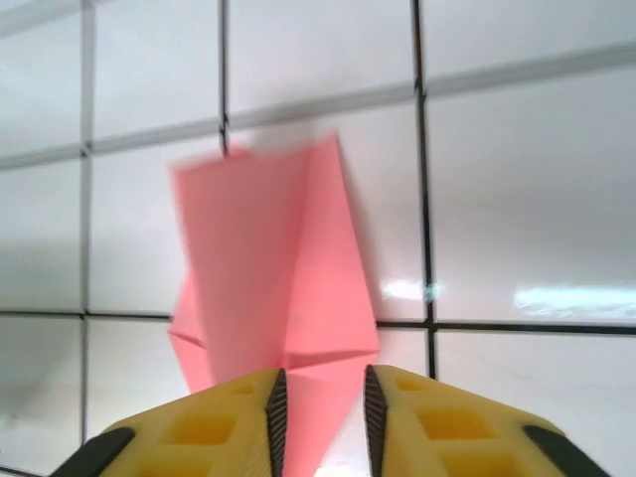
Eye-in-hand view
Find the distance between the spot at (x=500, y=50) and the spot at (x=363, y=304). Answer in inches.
approximately 4.7 in

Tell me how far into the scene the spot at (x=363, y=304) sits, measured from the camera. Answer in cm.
approximately 17.4 cm

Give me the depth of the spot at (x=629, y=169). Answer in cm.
approximately 14.2 cm

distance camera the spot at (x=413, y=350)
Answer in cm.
approximately 16.6 cm

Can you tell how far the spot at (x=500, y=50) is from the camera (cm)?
approximately 15.9 cm

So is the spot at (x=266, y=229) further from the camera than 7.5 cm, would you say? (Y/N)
Y

